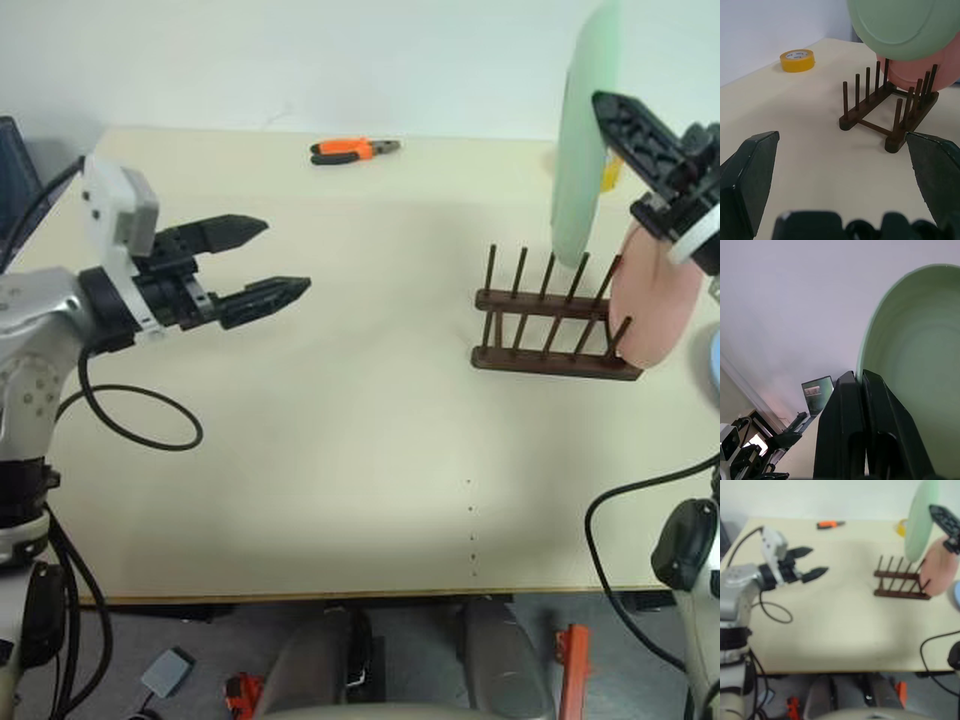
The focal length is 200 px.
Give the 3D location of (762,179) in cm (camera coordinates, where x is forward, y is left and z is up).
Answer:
(7.5, 3.0, -2.3)

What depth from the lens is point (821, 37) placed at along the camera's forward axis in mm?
833

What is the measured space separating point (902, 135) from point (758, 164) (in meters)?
0.284

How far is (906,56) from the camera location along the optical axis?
0.318m

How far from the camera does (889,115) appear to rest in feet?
1.299

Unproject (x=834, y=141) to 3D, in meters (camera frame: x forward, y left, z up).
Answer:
(0.342, 0.010, -0.037)

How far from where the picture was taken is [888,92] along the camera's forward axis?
45.4 centimetres

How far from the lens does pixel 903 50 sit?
0.310m

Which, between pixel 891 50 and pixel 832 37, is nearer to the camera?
pixel 891 50

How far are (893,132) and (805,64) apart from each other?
0.387 metres

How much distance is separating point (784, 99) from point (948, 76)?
33.8cm

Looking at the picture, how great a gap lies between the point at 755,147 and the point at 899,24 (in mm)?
289

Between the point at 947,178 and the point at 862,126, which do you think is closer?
the point at 947,178

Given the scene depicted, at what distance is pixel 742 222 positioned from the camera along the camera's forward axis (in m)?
0.063

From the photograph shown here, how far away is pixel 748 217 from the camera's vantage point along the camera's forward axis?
6.2cm

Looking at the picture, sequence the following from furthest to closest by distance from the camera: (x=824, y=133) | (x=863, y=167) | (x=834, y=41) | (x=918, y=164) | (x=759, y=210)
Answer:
(x=834, y=41) → (x=824, y=133) → (x=863, y=167) → (x=918, y=164) → (x=759, y=210)

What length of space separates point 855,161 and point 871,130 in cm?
8.0

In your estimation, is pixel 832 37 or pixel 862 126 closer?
pixel 862 126

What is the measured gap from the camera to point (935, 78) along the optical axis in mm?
366

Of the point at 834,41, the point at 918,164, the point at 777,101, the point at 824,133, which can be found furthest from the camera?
the point at 834,41

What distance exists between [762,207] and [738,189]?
2.1 centimetres

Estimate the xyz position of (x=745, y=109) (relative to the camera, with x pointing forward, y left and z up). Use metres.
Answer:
(0.438, 0.215, 0.024)

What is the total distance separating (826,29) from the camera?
2.763ft
